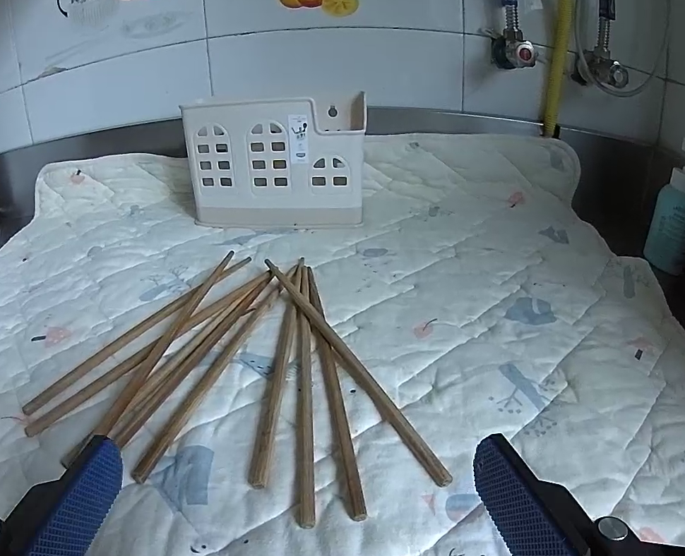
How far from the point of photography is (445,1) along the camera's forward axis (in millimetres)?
461

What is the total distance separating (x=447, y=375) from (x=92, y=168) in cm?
55.8

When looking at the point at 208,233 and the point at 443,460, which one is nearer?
the point at 443,460

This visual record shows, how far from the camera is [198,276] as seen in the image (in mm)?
378

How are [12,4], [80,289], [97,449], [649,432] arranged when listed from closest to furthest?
[97,449]
[649,432]
[80,289]
[12,4]

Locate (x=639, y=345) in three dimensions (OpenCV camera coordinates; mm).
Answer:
(241, 47, 287)

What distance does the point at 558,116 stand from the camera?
516 mm

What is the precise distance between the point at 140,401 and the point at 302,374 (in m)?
0.105

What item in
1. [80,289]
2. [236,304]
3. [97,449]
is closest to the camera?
[97,449]

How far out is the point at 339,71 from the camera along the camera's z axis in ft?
1.693

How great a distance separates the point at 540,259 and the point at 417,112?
0.810 ft

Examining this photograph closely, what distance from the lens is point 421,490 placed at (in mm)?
194

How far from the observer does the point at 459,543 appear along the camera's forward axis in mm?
166

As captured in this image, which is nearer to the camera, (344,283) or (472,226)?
(344,283)

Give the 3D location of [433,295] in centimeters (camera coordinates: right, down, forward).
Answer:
(7.4, 1.4, 34.8)

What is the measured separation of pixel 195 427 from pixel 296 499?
7.8 cm

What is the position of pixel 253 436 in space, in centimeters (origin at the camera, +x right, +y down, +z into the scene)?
(-4.8, 8.7, 22.4)

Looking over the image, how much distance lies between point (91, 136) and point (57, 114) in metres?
0.087

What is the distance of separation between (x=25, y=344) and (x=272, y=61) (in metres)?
0.440

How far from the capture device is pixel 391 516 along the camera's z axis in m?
0.181

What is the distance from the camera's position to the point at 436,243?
435 mm

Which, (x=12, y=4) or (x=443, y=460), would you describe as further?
(x=12, y=4)

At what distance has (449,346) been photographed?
29.2 cm
